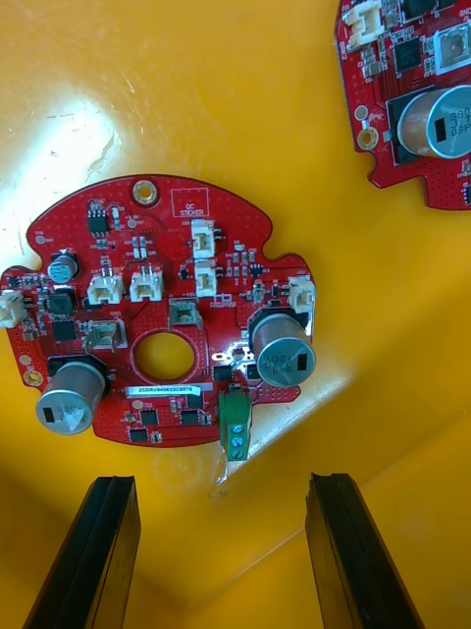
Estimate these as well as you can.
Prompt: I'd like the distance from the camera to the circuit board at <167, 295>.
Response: 0.111 meters

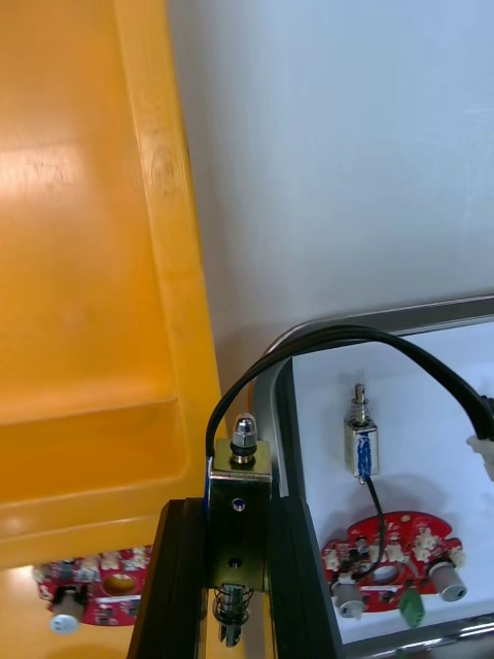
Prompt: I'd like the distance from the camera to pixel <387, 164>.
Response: 0.207 meters

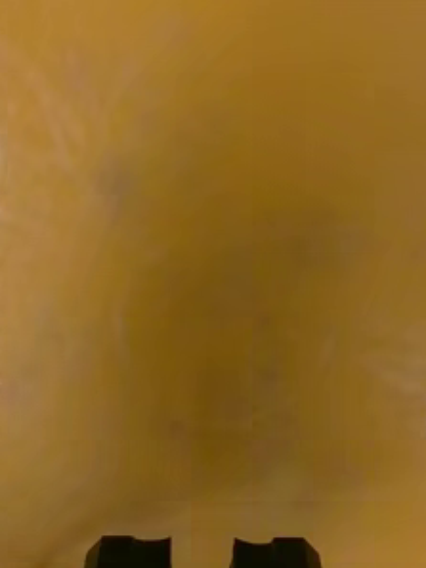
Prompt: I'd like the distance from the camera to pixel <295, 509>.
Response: 0.126 meters

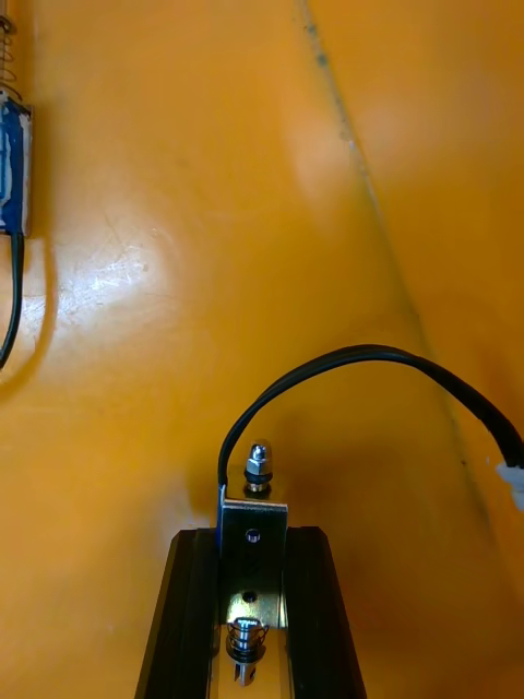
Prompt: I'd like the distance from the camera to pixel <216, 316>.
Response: 0.106 meters

